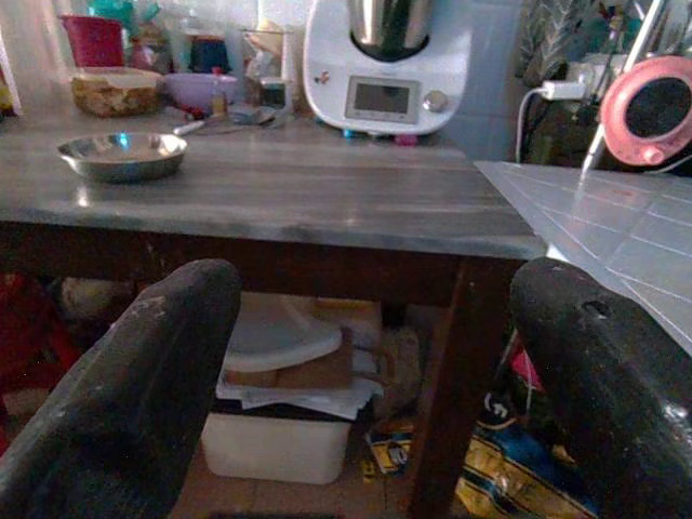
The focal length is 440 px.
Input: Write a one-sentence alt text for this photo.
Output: Two black gripper fingers reach toward a cluttered grey kitchen table with a metal dish and a white appliance on it, and storage items underneath.
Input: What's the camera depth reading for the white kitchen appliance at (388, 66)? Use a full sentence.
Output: The range from the camera to the white kitchen appliance at (388, 66) is 72.9 centimeters.
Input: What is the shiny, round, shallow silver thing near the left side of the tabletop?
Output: A metal dish
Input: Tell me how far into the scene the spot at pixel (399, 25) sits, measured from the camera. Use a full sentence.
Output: The depth of the spot at pixel (399, 25) is 70.0 centimeters.
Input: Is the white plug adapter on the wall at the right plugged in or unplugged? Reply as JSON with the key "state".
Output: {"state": "plugged in"}
